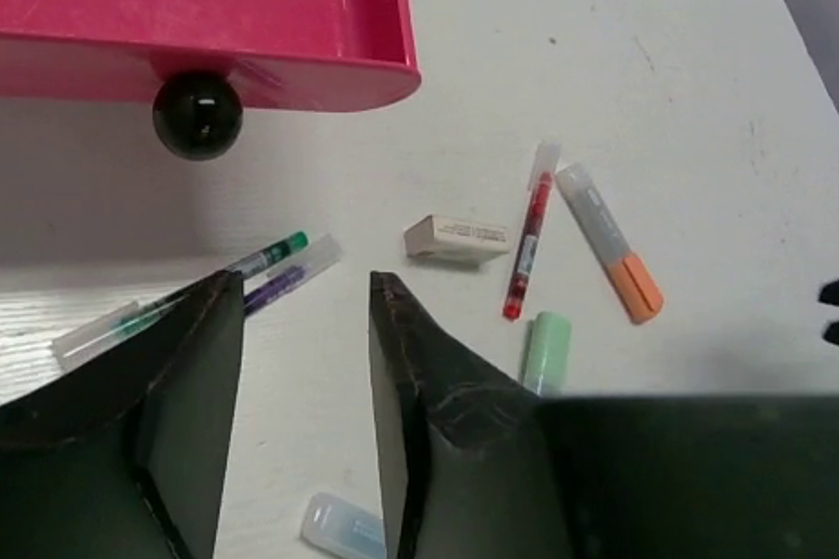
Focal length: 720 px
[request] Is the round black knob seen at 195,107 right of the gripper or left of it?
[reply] left
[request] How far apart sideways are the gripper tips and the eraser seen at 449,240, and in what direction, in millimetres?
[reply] right: 72 mm
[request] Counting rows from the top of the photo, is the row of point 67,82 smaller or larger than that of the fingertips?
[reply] smaller
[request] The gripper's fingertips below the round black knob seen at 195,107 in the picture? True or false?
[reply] true
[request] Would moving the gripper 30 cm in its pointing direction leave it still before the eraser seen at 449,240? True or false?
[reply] false
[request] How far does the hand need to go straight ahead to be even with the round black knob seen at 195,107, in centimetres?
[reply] about 9.4 cm
